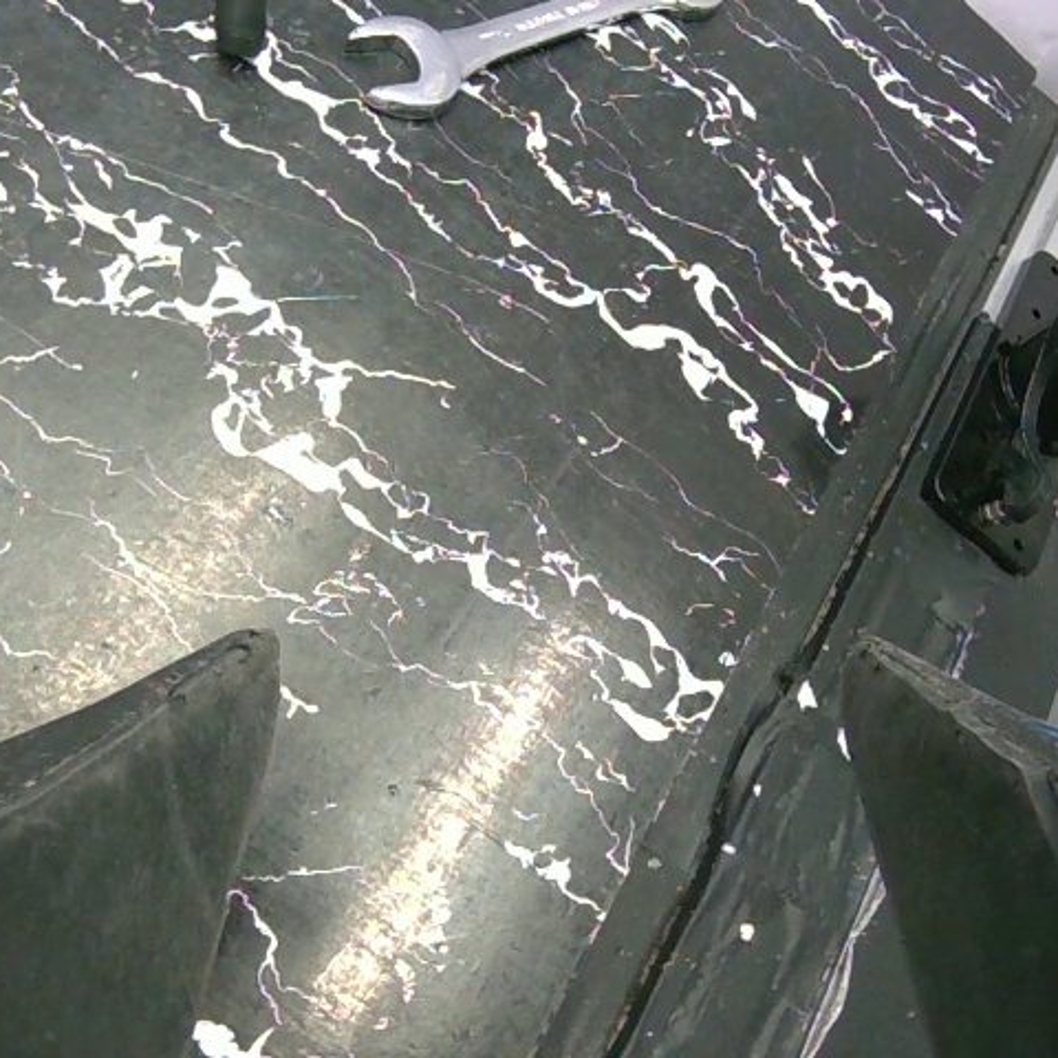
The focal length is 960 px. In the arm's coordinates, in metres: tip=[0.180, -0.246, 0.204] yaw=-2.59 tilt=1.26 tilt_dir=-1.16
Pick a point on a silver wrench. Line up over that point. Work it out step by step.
Silver wrench: pixel (455, 54)
Spot straight below the gripper: (332, 778)
Error right in the image ~ 0.023 m
Error up in the image ~ 0.311 m
Image right, in the arm's axes = (cos(yaw), sin(yaw)) = (cos(-2.59), sin(-2.59)) = (-0.852, -0.524)
Image up, in the arm's axes = (-sin(yaw), cos(yaw)) = (0.524, -0.852)
Move = error right * image right + error up * image up = 0.023 * (-0.852, -0.524) + 0.311 * (0.524, -0.852) = (0.143, -0.277) m
Target = tip + move = (0.180, -0.246) + (0.143, -0.277) = (0.323, -0.523) m
Distance to move = sqrt(0.143**2 + (-0.277)**2) = 0.312 m
Lined up already (within 0.02 m)? 0.312 >= 0.02, so no
